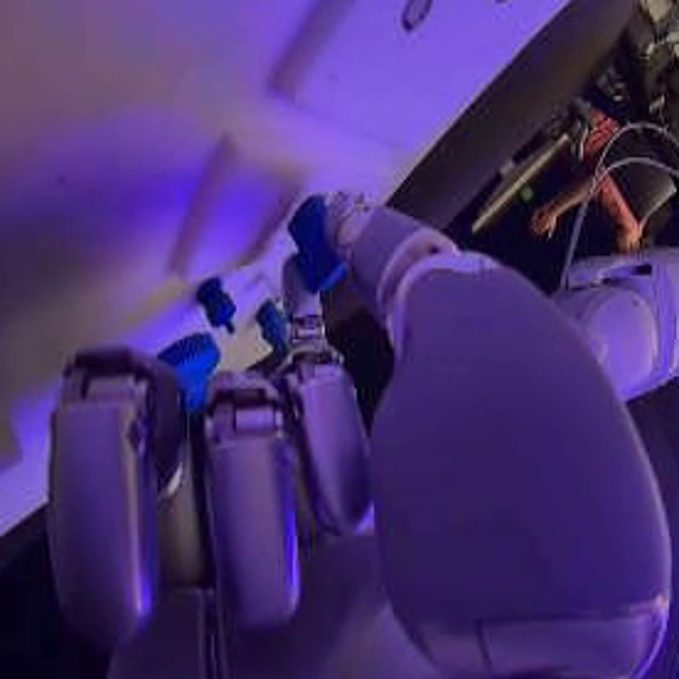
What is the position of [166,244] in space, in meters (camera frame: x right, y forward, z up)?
(-0.059, 0.104, 0.025)

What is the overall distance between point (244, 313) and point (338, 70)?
14.6cm

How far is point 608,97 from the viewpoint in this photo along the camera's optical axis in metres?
0.382

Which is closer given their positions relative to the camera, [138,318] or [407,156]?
[138,318]

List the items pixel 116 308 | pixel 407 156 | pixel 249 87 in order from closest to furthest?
pixel 249 87
pixel 116 308
pixel 407 156

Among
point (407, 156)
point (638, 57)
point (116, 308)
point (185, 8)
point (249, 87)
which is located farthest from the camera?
point (638, 57)

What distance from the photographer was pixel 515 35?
13.1cm

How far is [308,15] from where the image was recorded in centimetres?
7.1

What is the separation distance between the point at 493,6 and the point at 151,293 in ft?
0.538

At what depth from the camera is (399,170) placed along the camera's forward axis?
0.646ft

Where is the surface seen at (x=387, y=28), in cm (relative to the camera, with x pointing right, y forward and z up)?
(1.2, 8.4, 7.6)

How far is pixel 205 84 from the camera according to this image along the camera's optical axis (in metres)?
0.070

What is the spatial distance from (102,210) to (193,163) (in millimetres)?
27

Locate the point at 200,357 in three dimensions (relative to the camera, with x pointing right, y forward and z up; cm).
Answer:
(-7.6, 17.4, -0.8)

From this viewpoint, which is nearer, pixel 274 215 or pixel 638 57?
pixel 274 215

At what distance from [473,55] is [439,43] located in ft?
0.122

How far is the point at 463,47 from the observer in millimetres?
116

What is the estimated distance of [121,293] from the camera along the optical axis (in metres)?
0.104

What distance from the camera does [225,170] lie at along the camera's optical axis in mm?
96

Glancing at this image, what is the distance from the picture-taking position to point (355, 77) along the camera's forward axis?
0.096 meters

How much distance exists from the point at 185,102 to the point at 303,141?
4.9 centimetres

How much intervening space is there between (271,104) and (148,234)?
4.9 cm
